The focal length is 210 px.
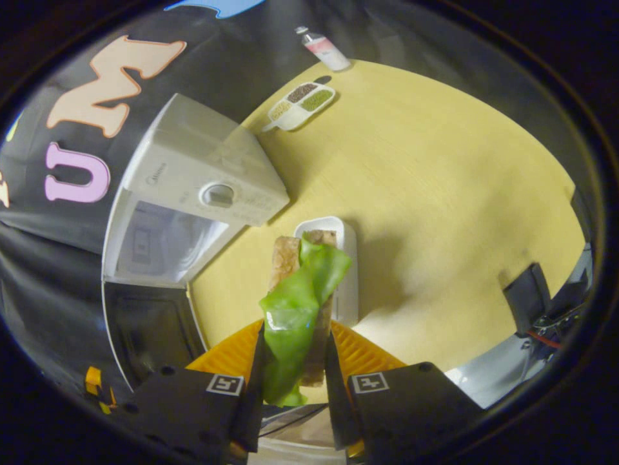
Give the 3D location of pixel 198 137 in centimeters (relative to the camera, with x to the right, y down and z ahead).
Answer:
(-13.8, -13.9, 20.9)

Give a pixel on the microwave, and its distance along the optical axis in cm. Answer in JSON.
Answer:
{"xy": [202, 186], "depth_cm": 22.3}

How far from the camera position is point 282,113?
407 mm

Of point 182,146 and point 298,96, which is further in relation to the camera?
point 298,96

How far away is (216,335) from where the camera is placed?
402 mm

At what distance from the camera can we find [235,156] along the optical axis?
0.858 feet

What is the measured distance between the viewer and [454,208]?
0.20 m

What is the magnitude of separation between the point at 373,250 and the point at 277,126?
0.37 metres

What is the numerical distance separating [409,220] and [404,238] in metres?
0.03

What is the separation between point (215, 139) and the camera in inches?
9.65

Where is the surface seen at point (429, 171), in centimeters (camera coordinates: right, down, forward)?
(15.8, -9.0, 22.6)

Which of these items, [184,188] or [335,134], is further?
[335,134]

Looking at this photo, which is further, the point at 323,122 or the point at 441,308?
the point at 323,122

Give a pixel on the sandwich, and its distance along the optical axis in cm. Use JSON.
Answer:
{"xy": [299, 303], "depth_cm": 10.0}

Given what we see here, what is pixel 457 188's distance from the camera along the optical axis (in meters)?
0.20

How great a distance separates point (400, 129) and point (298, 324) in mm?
317

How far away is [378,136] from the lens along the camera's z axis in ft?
0.91

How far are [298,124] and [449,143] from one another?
0.29 meters

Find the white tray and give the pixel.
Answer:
[346, 272]

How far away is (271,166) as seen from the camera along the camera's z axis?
0.36 m
